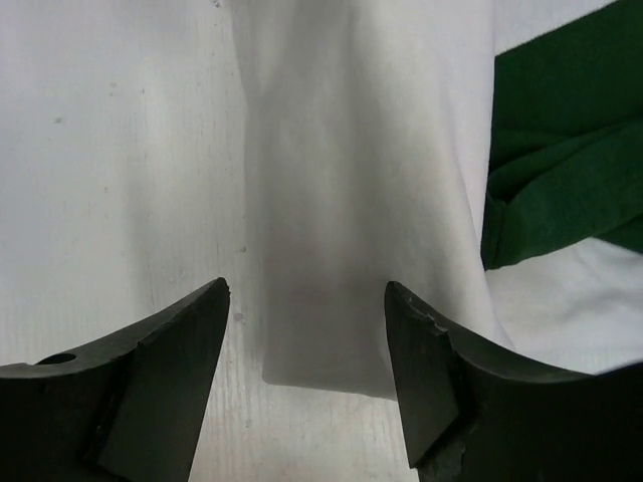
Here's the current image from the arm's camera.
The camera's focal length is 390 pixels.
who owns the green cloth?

Can't tell from the photo.

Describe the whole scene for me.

A wrist camera view shows two dark gripper fingers reaching in from the bottom corners over a pale surface. Pale, whitish fabric hangs or lies between and above them, running up to the top of the frame. Dark green fabric with folds is at the right, next to more white material.

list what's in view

Two dark gripper fingers, whitish fabric, dark green fabric and a pale speckled surface.

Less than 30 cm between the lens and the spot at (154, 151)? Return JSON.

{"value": true}

